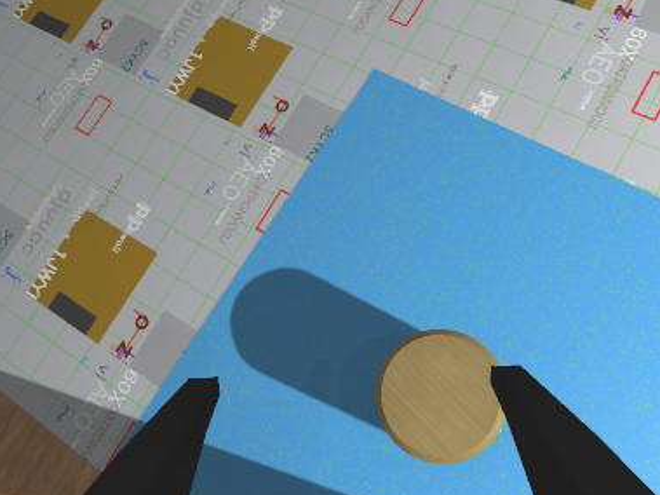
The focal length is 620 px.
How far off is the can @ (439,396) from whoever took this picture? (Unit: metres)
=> 0.344m.
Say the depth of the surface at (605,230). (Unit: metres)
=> 0.454m.
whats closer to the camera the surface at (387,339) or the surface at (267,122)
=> The surface at (387,339).
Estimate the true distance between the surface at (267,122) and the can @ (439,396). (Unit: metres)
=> 0.310m.
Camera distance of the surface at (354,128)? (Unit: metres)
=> 0.532m.
